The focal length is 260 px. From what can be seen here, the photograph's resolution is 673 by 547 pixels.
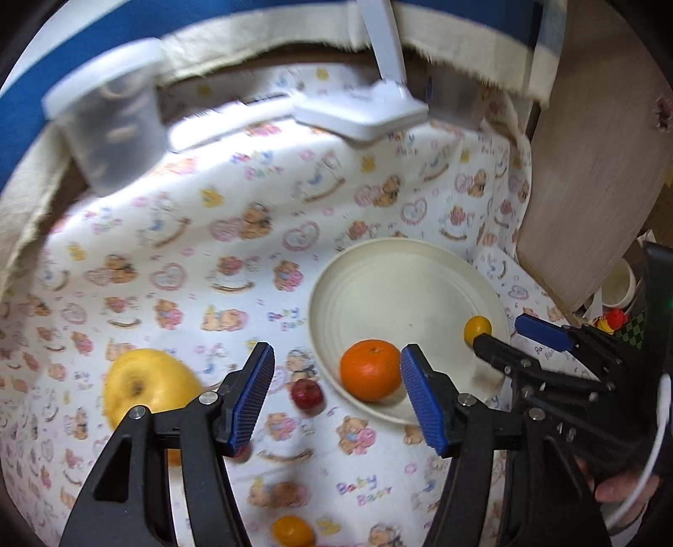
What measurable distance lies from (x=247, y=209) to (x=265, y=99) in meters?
0.114

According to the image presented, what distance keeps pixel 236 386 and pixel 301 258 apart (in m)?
0.185

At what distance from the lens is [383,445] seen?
16.9 centimetres

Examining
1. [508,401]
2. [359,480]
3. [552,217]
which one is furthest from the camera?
[552,217]

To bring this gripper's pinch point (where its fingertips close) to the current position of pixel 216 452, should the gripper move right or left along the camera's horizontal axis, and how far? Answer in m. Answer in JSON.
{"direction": "left", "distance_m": 0.032}

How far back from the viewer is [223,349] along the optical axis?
217 millimetres

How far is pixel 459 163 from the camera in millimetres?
247

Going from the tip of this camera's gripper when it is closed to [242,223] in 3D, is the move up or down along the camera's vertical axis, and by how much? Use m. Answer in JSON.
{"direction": "up", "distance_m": 0.082}

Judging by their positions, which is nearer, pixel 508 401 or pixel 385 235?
pixel 508 401

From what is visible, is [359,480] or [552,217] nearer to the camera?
[359,480]

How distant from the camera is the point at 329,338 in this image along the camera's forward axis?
8.69 inches

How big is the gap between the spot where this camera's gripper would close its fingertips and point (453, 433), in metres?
0.079

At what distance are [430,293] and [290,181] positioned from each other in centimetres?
17.5

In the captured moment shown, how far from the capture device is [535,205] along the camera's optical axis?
0.921 ft

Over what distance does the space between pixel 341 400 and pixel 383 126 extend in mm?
219

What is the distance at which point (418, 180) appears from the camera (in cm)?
24.6

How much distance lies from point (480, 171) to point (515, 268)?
0.161 meters

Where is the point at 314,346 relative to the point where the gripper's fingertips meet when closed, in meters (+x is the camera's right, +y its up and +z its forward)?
(-0.015, -0.016, 0.066)

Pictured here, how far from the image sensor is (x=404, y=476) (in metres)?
0.151

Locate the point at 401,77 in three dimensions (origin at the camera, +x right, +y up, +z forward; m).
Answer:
(0.066, 0.203, 0.192)

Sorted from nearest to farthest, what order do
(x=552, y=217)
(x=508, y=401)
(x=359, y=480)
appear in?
(x=359, y=480) → (x=508, y=401) → (x=552, y=217)

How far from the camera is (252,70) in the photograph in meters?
0.192

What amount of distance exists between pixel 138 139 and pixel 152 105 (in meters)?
0.031

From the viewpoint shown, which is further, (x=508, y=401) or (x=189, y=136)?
(x=508, y=401)

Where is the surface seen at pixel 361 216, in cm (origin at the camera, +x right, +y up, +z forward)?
(2.6, 6.4, 25.1)

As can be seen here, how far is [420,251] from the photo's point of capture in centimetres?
27.8

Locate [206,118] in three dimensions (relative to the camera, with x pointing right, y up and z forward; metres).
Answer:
(-0.109, 0.137, 0.168)
